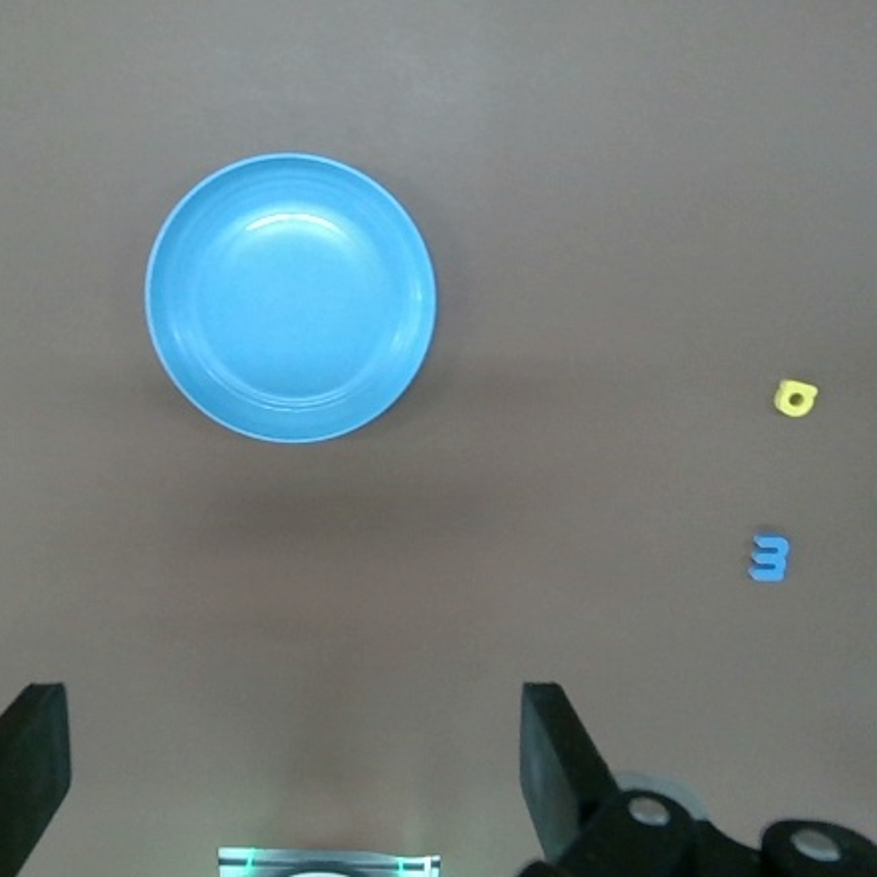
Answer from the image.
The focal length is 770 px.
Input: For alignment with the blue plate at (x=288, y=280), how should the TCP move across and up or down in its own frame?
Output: left 3.0 cm, up 11.9 cm
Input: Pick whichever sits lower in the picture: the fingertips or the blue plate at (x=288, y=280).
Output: the fingertips
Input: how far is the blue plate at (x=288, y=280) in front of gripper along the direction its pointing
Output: roughly 38.8 cm
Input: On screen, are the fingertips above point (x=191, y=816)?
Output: yes
